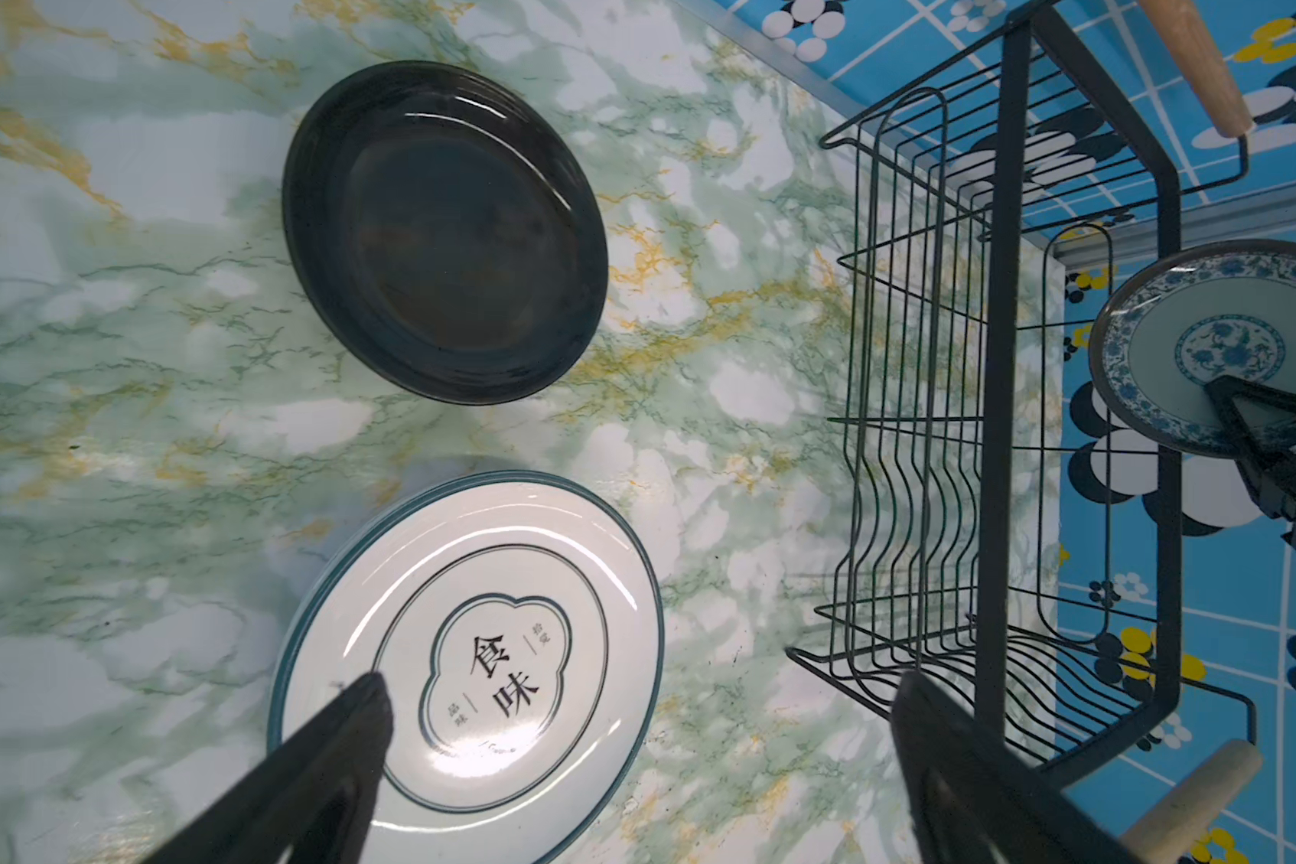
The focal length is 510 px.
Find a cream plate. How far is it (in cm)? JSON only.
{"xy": [492, 597], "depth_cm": 25.2}
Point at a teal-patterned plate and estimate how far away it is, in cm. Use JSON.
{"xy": [1231, 307], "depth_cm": 36.7}
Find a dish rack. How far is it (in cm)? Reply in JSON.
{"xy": [1068, 679], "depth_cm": 69.0}
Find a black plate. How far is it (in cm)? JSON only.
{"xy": [446, 239], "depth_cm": 26.0}
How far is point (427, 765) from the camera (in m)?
0.236
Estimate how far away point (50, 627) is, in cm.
19.4
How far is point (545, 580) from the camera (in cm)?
26.7
